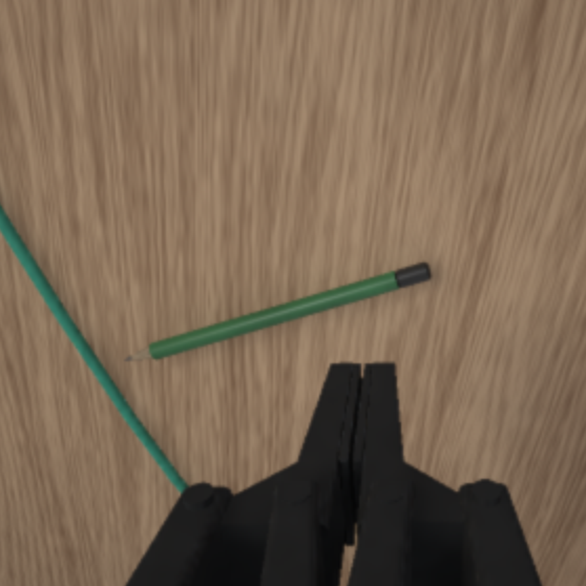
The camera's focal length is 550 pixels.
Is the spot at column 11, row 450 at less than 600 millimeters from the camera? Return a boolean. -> true
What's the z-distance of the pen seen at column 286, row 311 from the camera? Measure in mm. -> 213 millimeters
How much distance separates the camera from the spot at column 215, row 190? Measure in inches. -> 8 inches
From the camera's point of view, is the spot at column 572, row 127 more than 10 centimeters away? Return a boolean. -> true
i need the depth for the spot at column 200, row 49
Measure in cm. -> 19 centimeters
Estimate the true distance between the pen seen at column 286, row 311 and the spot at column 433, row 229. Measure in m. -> 0.06 meters
